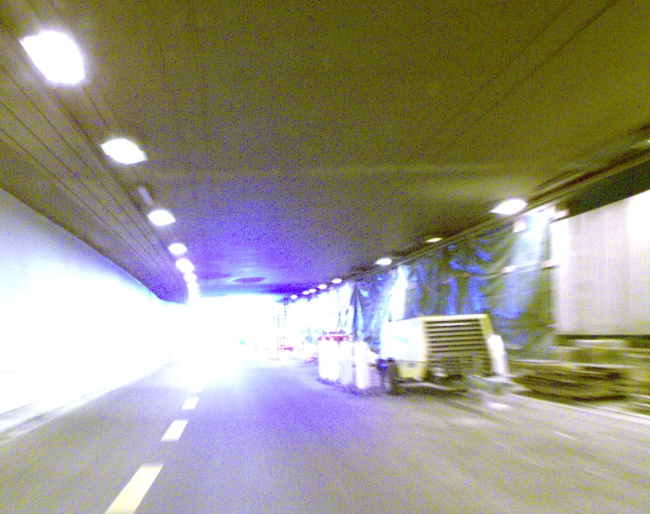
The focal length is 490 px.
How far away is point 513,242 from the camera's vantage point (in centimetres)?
1397

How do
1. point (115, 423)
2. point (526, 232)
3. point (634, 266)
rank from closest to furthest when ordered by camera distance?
point (115, 423)
point (634, 266)
point (526, 232)

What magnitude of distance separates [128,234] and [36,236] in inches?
108

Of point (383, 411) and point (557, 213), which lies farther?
point (557, 213)

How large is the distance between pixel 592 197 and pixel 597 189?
0.40 metres

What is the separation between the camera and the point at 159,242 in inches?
564

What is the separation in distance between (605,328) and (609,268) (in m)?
1.15

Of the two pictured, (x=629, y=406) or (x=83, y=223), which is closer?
(x=629, y=406)

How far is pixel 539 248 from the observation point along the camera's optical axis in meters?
12.8

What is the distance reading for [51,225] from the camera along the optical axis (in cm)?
1122

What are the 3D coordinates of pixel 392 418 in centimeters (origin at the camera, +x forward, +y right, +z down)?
(884, 114, 288)

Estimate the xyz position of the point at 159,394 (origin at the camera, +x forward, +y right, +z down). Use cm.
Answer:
(1260, -459, 370)

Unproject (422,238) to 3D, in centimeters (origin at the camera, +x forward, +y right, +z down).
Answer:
(1699, 292, -52)

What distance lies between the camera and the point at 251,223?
12.9 m

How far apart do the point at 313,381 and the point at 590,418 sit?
26.2ft

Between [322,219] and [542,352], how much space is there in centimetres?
606

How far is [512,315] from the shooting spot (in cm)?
1342

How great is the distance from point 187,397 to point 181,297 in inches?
1035

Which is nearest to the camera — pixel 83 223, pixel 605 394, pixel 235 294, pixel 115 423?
pixel 115 423

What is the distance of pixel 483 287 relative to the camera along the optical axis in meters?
15.0

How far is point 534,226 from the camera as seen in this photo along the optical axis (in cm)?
1302

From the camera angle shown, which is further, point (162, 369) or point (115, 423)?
point (162, 369)

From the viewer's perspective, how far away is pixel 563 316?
1179cm
